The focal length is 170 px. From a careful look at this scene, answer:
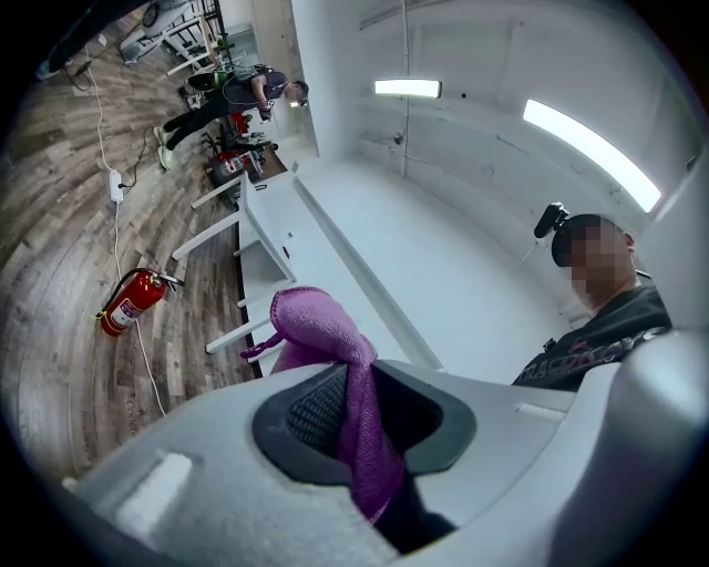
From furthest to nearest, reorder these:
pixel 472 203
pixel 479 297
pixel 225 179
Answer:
pixel 225 179, pixel 472 203, pixel 479 297

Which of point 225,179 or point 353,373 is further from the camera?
point 225,179

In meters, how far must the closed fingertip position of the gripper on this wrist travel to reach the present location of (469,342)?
1.526

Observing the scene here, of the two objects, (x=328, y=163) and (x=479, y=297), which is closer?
(x=479, y=297)

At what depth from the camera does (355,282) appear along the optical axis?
1.755 meters

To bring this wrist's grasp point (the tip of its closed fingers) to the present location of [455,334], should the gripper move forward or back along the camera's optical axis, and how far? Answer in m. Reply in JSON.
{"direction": "forward", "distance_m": 1.153}

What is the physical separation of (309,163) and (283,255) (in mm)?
2717

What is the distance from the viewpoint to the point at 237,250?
222.2cm

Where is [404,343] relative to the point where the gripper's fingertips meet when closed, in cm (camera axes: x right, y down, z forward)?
(41.2, 50.9, 127.2)

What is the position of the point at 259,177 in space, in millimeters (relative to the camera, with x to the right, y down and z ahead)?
(-2309, -2434, 3318)

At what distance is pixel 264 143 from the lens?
2.728m

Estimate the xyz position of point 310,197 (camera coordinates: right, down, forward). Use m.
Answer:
(-0.781, -1.397, 2.640)

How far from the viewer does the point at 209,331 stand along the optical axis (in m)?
1.034

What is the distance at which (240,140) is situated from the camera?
2.420 meters

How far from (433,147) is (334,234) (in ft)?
6.268

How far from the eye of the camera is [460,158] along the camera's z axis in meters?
1.681

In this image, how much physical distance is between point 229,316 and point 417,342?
5.883ft

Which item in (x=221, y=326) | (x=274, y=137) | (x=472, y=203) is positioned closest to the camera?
(x=221, y=326)

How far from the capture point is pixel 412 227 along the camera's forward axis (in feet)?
6.445

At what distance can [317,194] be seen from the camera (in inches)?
100.92

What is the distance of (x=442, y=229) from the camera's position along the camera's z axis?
191.8 centimetres

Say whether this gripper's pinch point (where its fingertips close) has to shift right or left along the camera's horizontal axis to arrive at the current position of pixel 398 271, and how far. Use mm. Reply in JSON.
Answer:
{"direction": "right", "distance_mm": 406}

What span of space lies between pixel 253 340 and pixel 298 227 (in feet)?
5.383

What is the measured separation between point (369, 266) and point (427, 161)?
195.0 cm

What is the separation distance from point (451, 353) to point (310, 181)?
133.96 inches

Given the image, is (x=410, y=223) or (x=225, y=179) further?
(x=225, y=179)

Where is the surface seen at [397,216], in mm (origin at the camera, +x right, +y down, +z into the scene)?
(531, -832, 2100)
